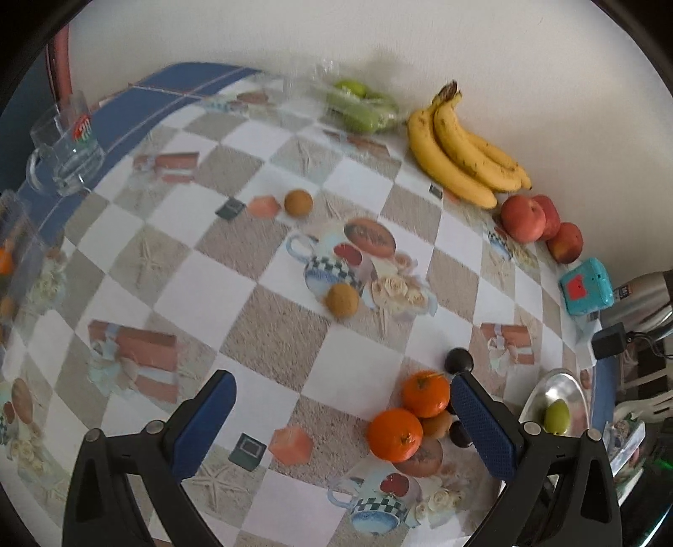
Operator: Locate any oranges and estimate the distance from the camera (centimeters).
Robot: (426, 394), 17 cm
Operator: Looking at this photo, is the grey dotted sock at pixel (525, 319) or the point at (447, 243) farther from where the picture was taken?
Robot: no grey dotted sock in view
